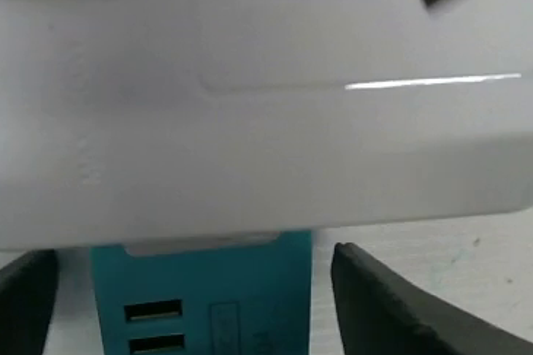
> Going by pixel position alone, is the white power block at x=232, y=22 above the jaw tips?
Yep.
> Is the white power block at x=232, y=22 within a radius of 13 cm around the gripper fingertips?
Yep.
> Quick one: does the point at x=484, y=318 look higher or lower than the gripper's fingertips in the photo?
Lower.
